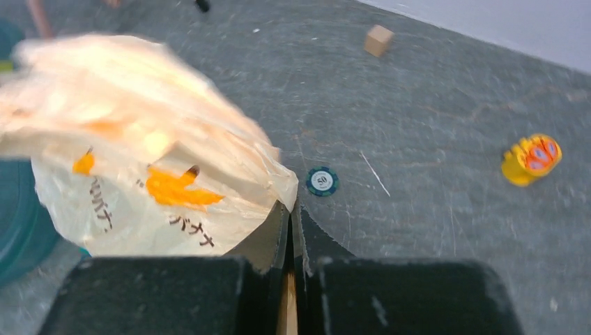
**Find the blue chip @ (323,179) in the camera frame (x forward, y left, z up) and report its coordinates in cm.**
(37.5, -3.6, -1.4)

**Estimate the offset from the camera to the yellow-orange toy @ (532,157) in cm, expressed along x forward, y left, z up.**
(35.9, -28.8, 1.4)

